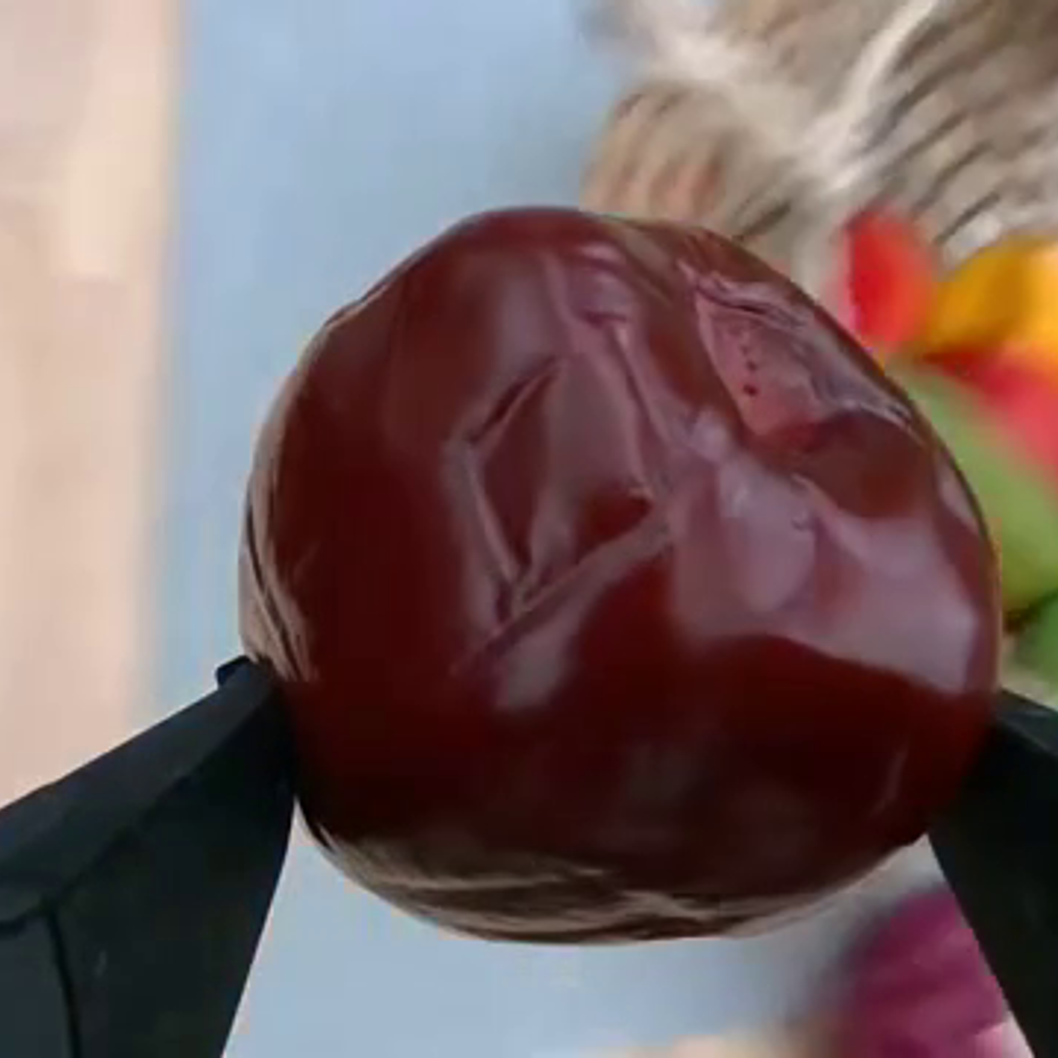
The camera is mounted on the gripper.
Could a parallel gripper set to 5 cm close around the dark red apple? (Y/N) N.
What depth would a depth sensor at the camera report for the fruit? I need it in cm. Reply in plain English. Looks like 9 cm.
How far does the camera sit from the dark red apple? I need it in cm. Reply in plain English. Somewhere near 8 cm.
